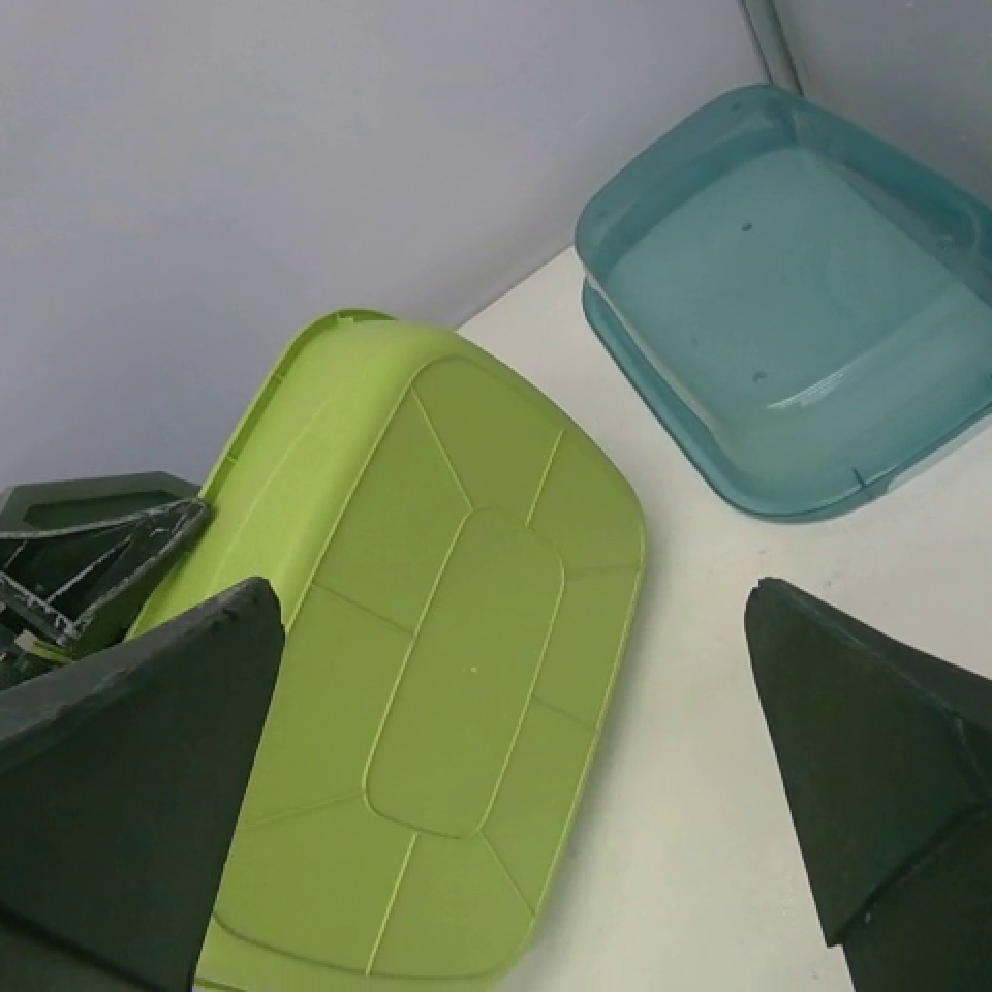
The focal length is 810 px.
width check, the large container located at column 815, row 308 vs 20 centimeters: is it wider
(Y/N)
Y

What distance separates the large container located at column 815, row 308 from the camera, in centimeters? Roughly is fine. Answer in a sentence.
The large container located at column 815, row 308 sits 57 centimeters from the camera.

